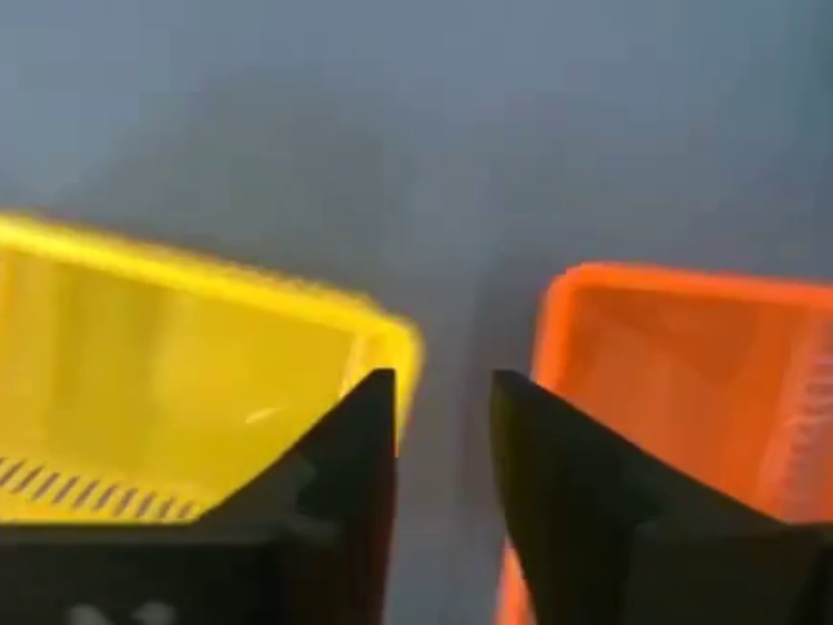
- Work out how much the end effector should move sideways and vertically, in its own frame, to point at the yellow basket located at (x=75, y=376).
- Left: 0.129 metres, then down: 0.056 metres.
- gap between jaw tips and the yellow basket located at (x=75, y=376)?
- 0.179 metres.
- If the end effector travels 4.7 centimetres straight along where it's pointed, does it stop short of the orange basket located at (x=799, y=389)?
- Yes.
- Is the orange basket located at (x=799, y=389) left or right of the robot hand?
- Right.
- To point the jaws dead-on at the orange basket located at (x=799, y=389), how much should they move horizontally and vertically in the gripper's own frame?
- Right: 0.138 metres, then down: 0.055 metres.
